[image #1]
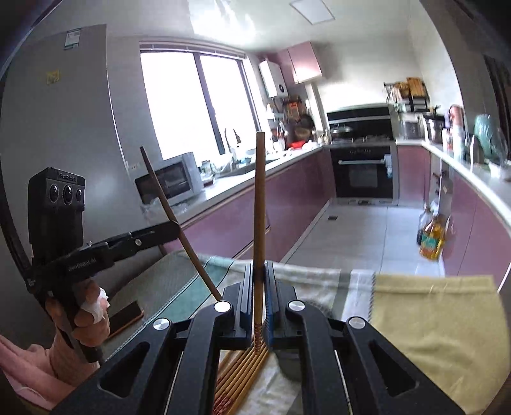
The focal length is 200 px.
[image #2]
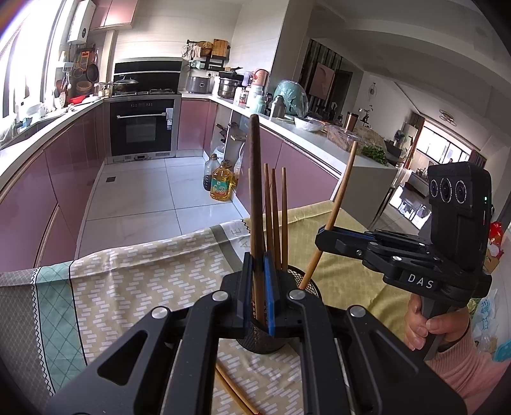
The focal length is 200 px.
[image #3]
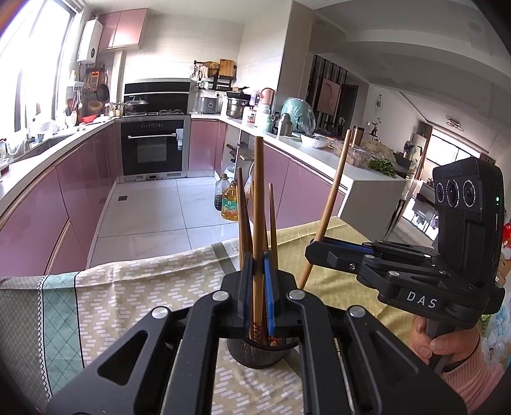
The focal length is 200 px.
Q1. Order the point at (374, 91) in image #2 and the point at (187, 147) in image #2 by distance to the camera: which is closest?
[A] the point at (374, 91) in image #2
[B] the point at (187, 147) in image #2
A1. B

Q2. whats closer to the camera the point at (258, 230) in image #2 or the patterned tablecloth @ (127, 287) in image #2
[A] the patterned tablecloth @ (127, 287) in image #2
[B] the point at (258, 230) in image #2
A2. B

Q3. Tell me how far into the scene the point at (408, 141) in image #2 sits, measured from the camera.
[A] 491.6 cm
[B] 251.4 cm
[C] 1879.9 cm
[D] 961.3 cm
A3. A

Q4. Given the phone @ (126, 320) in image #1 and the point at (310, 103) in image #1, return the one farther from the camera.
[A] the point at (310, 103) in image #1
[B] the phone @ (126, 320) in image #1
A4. A

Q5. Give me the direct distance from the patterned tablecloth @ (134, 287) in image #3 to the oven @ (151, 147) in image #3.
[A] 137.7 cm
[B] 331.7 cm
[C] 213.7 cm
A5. C

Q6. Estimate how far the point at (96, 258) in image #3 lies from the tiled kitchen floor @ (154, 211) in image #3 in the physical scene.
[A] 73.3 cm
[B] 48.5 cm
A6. A

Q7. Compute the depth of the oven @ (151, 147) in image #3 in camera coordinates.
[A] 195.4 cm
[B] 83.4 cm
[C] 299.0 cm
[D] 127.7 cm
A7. A

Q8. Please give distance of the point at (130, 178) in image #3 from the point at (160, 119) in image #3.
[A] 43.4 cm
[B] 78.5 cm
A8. B

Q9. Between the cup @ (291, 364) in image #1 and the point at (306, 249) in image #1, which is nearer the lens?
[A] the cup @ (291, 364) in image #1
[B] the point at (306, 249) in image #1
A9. A

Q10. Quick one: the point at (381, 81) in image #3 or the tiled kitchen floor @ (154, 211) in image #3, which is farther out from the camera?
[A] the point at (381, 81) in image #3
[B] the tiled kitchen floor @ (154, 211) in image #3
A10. A

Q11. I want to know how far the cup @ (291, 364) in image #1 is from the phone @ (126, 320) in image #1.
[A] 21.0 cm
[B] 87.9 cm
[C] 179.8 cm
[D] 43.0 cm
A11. D

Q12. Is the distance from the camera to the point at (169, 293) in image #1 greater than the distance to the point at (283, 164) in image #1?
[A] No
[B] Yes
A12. A

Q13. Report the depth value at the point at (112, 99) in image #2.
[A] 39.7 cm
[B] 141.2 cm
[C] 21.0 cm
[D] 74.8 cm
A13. B

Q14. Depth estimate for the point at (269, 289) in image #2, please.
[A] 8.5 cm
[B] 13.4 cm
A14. A

